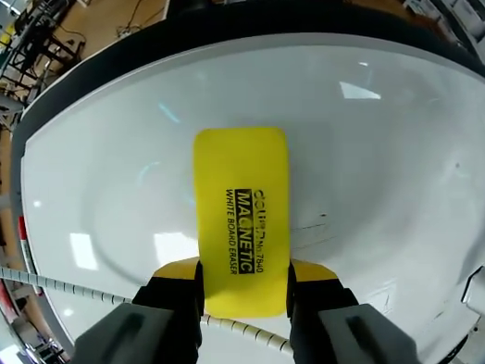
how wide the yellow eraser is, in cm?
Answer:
4.3 cm
